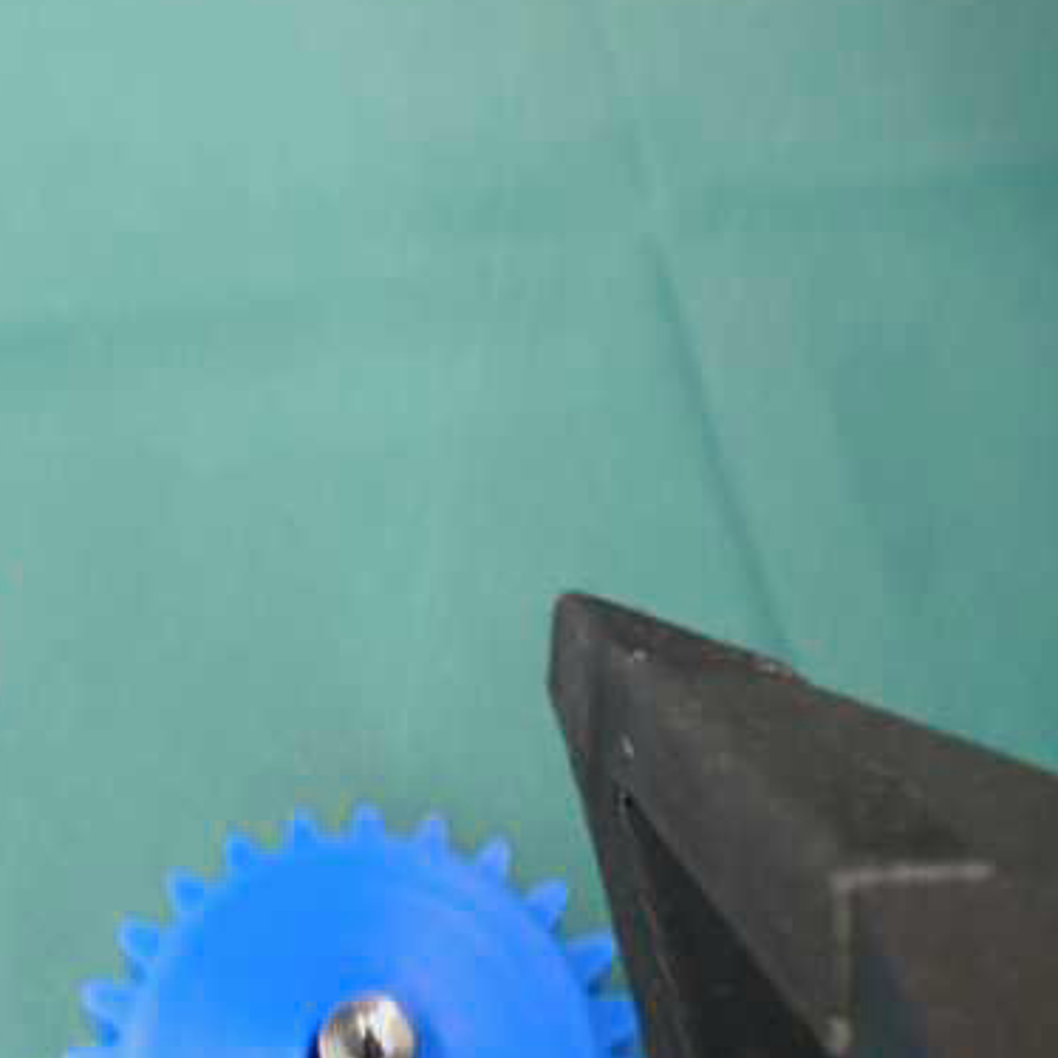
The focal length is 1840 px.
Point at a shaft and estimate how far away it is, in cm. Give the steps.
Location: (371, 1042)
Endpoints: (312, 1050), (417, 1050)
Apparent size = 417 - 312 = 105 px
Real size: about 1.3 cm
Depth = focal length * real size / apparent size = 1840 * 1.3 / 105 = 22.8 cm
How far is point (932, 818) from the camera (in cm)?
10.2
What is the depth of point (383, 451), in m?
0.328
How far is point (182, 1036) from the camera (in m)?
0.230
